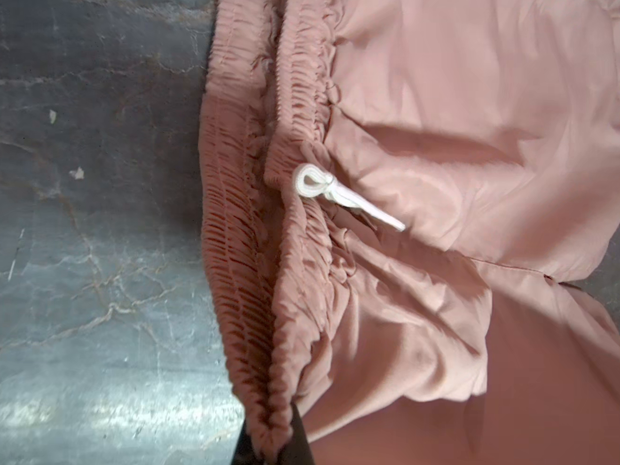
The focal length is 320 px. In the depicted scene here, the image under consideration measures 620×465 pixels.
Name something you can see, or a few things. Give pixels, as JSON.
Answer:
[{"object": "gathered waistband", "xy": [251, 255]}, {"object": "white drawstring", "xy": [339, 197]}]

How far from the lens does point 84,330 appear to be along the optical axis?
16.2 centimetres

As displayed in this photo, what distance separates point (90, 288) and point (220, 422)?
0.384 ft

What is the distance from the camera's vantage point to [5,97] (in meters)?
0.142

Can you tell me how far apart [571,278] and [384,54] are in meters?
0.326

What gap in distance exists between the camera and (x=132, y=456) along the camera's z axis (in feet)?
0.578

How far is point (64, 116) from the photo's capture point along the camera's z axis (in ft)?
0.508

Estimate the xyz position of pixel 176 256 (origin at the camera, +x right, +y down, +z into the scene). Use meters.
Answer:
(-0.083, 0.014, 0.187)

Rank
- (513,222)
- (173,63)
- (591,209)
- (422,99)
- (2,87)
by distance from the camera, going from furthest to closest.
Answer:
(591,209), (513,222), (422,99), (173,63), (2,87)

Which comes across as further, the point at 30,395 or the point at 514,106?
the point at 514,106

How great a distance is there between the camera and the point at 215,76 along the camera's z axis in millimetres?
193

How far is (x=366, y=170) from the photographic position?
0.198 m

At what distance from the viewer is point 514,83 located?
0.302m

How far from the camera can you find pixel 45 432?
6.02 inches

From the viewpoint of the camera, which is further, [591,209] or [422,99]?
[591,209]

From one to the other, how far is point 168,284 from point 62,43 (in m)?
0.133

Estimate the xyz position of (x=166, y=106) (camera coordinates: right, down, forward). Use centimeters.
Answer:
(-8.6, -7.0, 18.1)

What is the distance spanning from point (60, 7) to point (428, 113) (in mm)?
233
